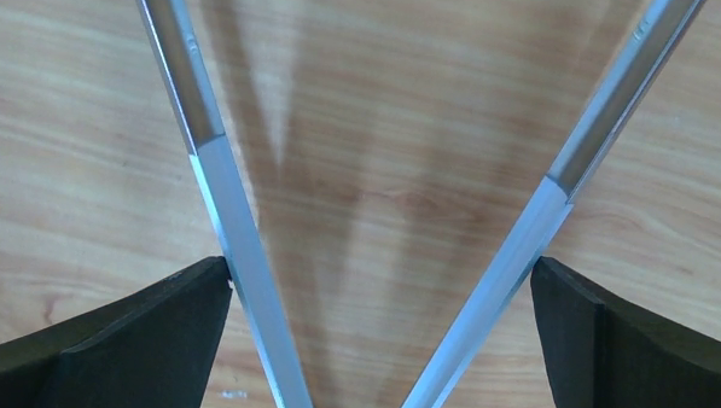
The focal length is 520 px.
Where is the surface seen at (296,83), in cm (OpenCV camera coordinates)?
(-1.8, -3.5, 15.4)

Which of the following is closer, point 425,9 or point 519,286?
point 425,9

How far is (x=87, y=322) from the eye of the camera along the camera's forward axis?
0.10m

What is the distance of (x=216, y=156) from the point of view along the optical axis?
15.1 cm

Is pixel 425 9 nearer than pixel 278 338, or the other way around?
pixel 425 9

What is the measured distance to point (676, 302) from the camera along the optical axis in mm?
165

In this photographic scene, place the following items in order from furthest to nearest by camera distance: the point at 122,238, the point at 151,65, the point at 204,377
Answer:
1. the point at 122,238
2. the point at 151,65
3. the point at 204,377

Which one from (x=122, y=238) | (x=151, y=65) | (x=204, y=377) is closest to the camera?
(x=204, y=377)

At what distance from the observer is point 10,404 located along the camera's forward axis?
7.0 centimetres

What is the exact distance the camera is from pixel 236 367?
0.19 meters

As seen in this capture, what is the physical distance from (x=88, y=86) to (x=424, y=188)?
0.346 feet

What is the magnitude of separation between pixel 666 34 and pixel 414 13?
0.07 metres

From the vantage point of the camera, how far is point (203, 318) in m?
0.13

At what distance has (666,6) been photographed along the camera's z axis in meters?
0.13

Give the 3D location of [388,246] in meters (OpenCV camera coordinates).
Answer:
(0.009, 0.014, 0.169)

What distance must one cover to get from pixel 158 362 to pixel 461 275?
9.7 centimetres

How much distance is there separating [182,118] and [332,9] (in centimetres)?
5.2

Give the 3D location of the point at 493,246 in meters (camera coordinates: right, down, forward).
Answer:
(0.043, 0.014, 0.165)

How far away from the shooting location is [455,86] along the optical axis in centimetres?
14.9

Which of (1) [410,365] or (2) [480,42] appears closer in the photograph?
(2) [480,42]

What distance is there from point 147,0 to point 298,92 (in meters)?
0.05

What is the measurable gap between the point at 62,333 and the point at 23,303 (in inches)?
4.68

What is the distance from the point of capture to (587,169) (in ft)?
0.49
